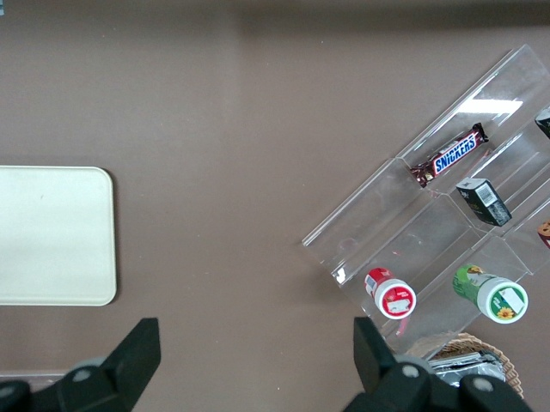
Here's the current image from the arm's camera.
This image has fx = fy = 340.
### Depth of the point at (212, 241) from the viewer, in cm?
62.3 centimeters

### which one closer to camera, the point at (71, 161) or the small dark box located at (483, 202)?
the small dark box located at (483, 202)

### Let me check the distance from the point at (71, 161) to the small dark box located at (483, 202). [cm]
66.9 centimeters

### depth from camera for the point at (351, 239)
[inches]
24.3 inches

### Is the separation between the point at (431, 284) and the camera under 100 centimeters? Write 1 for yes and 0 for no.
1

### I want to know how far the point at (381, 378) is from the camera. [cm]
10.3 centimeters

